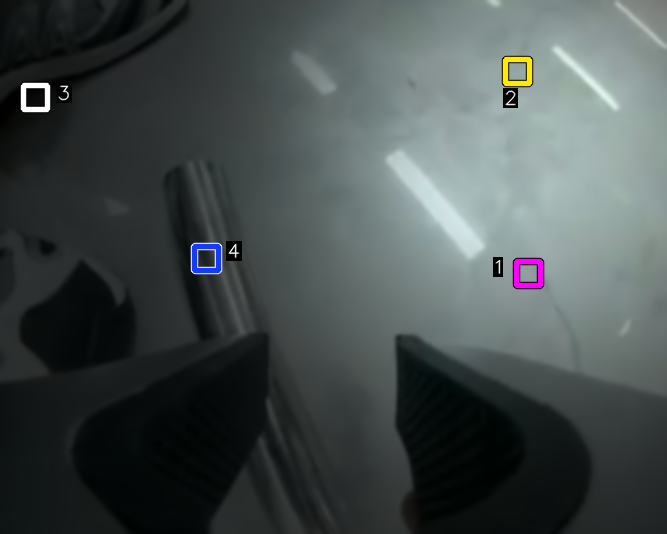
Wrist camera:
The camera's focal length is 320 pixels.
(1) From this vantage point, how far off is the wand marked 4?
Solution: 0.141 m
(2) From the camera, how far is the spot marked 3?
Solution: 0.198 m
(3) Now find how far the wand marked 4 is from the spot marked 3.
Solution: 0.257 m
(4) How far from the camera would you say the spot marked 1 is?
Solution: 0.163 m
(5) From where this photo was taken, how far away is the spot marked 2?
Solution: 0.185 m
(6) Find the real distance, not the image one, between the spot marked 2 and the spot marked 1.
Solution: 0.145 m
